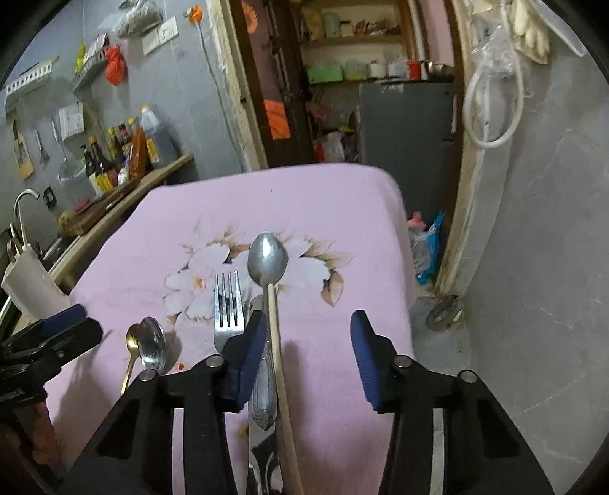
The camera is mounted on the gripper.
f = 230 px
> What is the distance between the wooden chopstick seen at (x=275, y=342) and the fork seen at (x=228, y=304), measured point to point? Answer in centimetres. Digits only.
6.0
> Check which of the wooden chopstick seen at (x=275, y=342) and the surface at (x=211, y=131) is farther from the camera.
surface at (x=211, y=131)
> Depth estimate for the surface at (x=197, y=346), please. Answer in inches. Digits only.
6.0
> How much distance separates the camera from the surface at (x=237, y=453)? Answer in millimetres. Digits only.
90
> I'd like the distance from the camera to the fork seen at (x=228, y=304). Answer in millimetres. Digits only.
183
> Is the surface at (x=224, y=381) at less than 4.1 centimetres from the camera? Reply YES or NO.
NO
